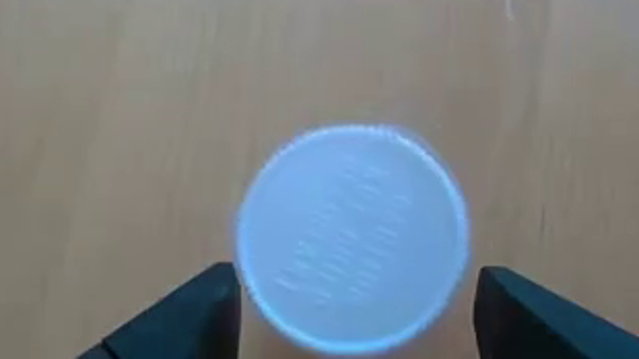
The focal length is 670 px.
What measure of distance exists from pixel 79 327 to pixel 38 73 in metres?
0.06

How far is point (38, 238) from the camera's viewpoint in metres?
0.14

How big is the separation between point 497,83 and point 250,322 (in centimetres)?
7.2

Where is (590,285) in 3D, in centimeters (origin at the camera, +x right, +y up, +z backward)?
(5.2, -2.1, -13.0)

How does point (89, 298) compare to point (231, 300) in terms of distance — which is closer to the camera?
point (231, 300)

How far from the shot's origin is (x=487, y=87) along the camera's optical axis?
5.57 inches

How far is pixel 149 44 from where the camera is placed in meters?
0.15

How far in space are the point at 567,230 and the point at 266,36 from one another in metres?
0.08

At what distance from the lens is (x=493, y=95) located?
14.1cm

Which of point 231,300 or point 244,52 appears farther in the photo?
point 244,52

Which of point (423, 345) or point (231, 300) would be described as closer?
point (231, 300)

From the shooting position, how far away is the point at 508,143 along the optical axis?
13.8cm

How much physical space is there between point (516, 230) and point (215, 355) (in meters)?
0.07

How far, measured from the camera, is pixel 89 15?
0.16 meters

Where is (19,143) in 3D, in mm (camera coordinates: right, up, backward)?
(-69, 8, -150)

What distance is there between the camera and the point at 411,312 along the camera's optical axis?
0.09m

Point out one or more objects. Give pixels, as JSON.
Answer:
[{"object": "white cap", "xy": [353, 238]}]

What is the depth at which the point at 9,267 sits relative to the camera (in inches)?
5.66
